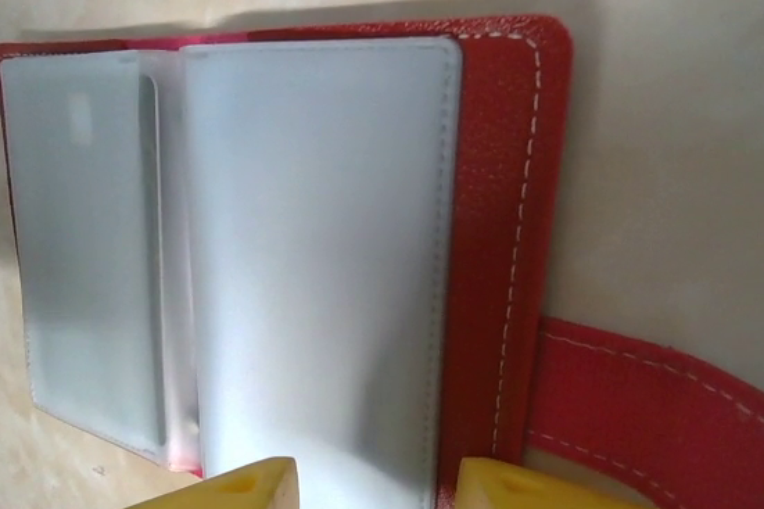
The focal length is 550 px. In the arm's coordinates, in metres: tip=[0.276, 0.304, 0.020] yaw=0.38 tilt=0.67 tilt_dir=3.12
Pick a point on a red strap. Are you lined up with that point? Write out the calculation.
Red strap: at (727, 458)
Where the gripper would land if it went straight down: (396, 471)
Offset right in the image ≈ 0.048 m
Offset up in the image ≈ 0.015 m
Image right, in the arm's axes = (cos(yaw), sin(yaw)) = (cos(0.38), sin(0.38)) = (0.929, 0.371)
Image up, in the arm's axes = (-sin(yaw), cos(yaw)) = (-0.371, 0.929)
Move = offset right × image right + offset up × image up = 0.048 × (0.929, 0.371) + 0.015 × (-0.371, 0.929) = (0.039, 0.032) m
Target = tip + move = (0.276, 0.304) + (0.039, 0.032) = (0.315, 0.336) m
Length of the move = √(0.039² + 0.032²) = 0.050 m
Lined up (within 0.02 m)? 0.050 ≥ 0.02, so no
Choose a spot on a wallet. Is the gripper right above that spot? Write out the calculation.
Wallet: at (283, 229)
Where the gripper would land if it went straight down: (396, 471)
Offset right in the image ≈ -0.022 m
Offset up in the image ≈ 0.042 m
Image right, in the arm's axes = (cos(yaw), sin(yaw)) = (cos(0.38), sin(0.38)) = (0.929, 0.371)
Image up, in the arm's axes = (-sin(yaw), cos(yaw)) = (-0.371, 0.929)
Move = offset right × image right + offset up × image up = -0.022 × (0.929, 0.371) + 0.042 × (-0.371, 0.929) = (-0.036, 0.031) m
Target = tip + move = (0.276, 0.304) + (-0.036, 0.031) = (0.240, 0.335) m
Length of the move = √((-0.036)² + 0.031²) = 0.048 m
Lined up (within 0.02 m)? 0.048 ≥ 0.02, so no
